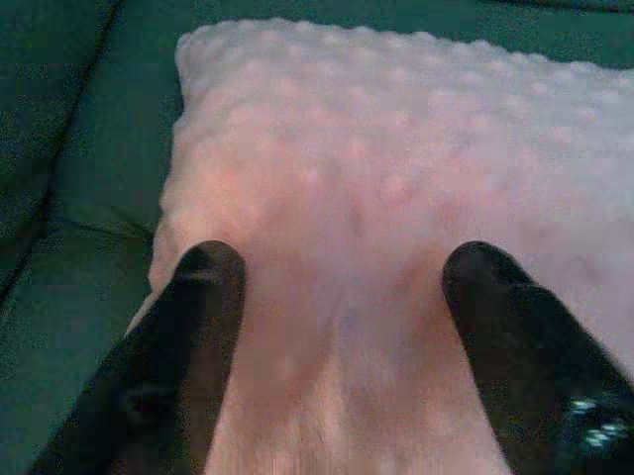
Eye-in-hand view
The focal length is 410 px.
The z-distance from the camera to the spot at 414,395 is 0.102 m.
The z-distance from the camera to the spot at 194,307 is 0.073 m.
The z-distance from the camera to the spot at 224,192 is 0.124 m.
The z-distance from the camera to the spot at 26,375 is 0.154 m.
